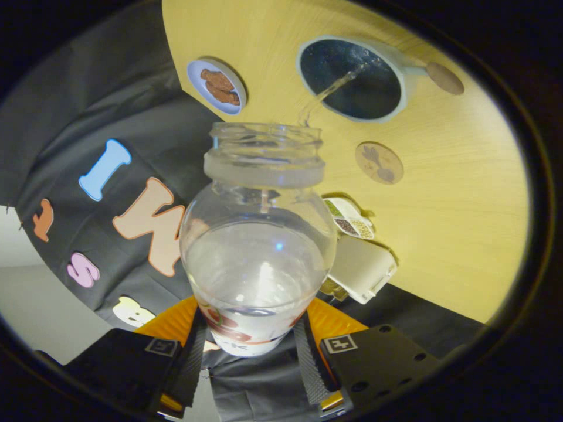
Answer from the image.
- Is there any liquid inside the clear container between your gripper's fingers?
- Yes, clear liquid.
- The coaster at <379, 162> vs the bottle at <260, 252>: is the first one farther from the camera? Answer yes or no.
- Yes
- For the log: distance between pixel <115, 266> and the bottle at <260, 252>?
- Approximately 95.8 centimeters
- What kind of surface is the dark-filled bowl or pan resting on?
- It rests on a pale yellow, wood-like surface.
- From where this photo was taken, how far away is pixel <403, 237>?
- Approximately 35.3 centimeters
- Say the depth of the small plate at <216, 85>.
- Approximately 32.5 centimeters
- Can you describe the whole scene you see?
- My gripper is holding a clear bottle partly filled with clear liquid. Behind it, a pale wood-like surface holds a dark-filled bowl or pan, a round patterned disc, a small dish with something brown on it and a white object. To the left, colourful letter shapes lie on black fabric.
